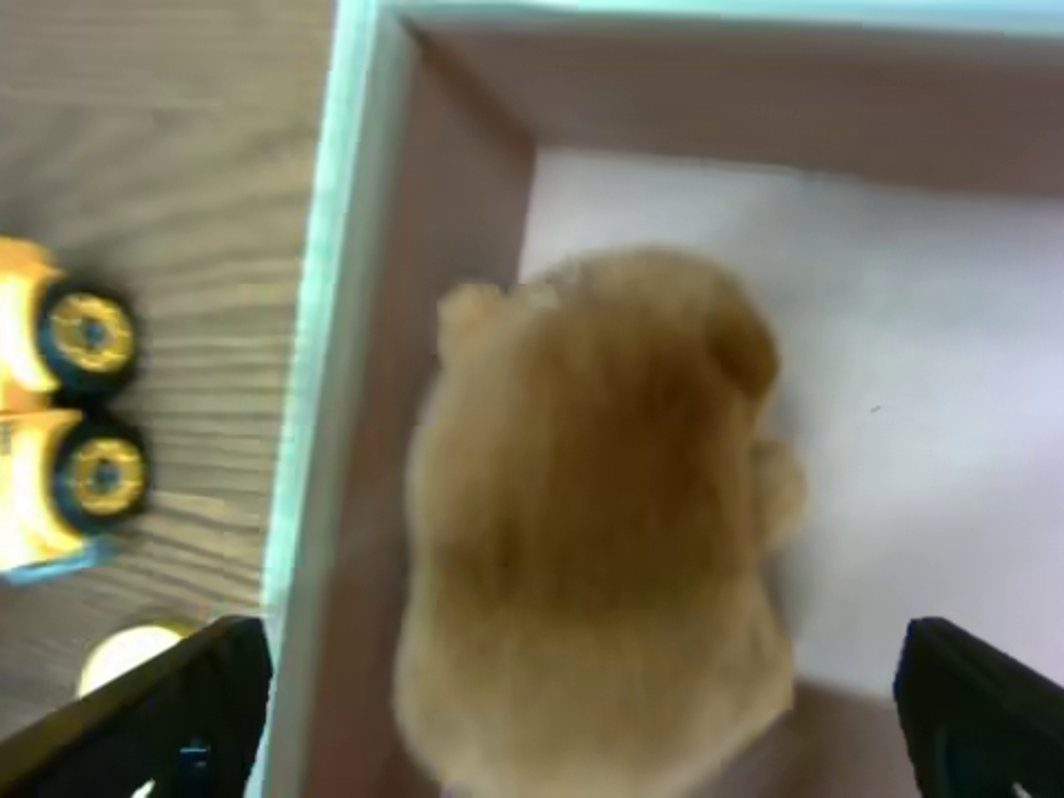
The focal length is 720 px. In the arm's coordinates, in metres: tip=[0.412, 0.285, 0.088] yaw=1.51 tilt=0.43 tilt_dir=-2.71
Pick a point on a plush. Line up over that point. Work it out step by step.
Plush: at (612, 510)
Going straight down, the gripper lands at: (605, 594)
Gap right in the picture ≈ 0.001 m
Gap up in the picture ≈ 0.013 m
Picture right, in the arm's axes = (cos(yaw), sin(yaw)) = (cos(1.51), sin(1.51)) = (0.061, 0.998)
Picture up, in the arm's axes = (-sin(yaw), cos(yaw)) = (-0.998, 0.061)
Move = gap right · picture right + gap up · picture up = 0.001 · (0.061, 0.998) + 0.013 · (-0.998, 0.061) = (-0.013, 0.002) m
Target = tip + move = (0.412, 0.285) + (-0.013, 0.002) = (0.399, 0.287) m
Distance to move = √((-0.013)² + 0.002²) = 0.013 m
Lined up before the move (within 0.02 m)? 0.013 < 0.02, so yes
